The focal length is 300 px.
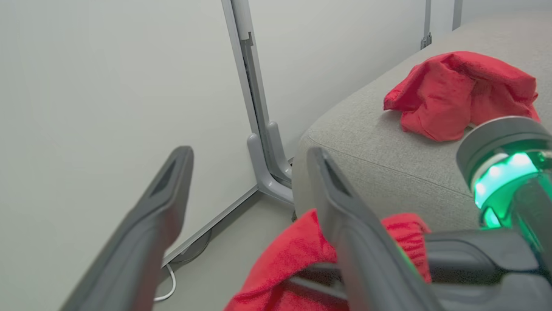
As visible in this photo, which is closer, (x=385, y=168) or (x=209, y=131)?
(x=385, y=168)

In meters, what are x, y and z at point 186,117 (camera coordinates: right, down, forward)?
(-0.200, -0.087, 0.653)

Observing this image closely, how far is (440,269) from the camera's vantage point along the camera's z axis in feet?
0.327

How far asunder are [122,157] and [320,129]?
395 millimetres

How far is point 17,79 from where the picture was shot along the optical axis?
41.8cm

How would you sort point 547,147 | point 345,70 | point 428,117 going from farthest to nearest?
point 345,70 > point 428,117 > point 547,147

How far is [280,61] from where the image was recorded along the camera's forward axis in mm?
810

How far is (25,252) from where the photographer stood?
0.498 meters

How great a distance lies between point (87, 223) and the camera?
22.17 inches

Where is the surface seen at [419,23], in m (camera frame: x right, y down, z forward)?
(0.668, -0.616, 1.364)

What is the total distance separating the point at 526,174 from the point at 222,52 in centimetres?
64.5

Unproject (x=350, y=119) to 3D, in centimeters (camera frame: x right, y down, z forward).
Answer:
(13.9, -6.8, 55.7)

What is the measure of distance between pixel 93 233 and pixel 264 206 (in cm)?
47.2

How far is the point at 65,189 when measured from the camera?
1.696ft

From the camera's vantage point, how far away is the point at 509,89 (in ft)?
1.260

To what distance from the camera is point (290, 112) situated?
90.4 centimetres

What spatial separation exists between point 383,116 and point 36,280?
0.696 meters

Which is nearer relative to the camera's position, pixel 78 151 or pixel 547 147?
pixel 547 147

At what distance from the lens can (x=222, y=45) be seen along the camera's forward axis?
0.664m

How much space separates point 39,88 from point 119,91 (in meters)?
0.127

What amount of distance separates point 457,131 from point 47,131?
0.638m

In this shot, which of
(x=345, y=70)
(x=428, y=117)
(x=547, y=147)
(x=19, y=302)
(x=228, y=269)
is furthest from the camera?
(x=345, y=70)

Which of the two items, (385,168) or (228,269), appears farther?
(228,269)
